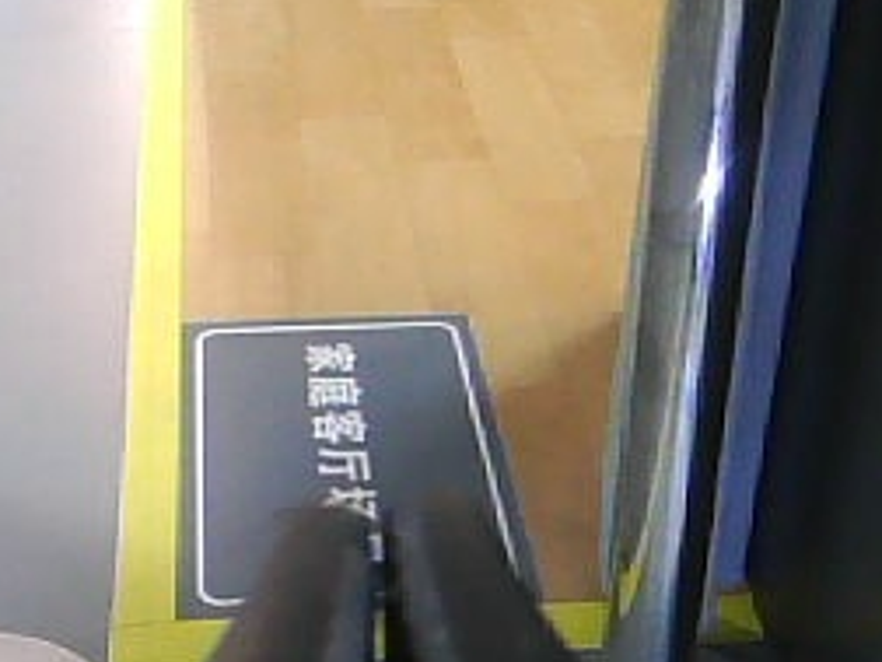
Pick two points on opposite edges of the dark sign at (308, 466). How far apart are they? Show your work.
Actual span ~ 29.3 cm
Edge pixels: (189, 470), (504, 460)
Apparent span = sqrt((504 - 189)**2 + (470 - 460)**2) = 315 px
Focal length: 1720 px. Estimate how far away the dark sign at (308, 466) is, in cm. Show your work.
Distance = focal length * actual span / apparent span = 1720 * 29.3 / 315 = 160.0 cm
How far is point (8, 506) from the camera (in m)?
1.541
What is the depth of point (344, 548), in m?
0.110
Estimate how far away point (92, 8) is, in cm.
253.0
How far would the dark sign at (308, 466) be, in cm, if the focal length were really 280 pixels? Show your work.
Distance = focal length * actual span / apparent span = 280 * 29.3 / 315 = 26.0 cm
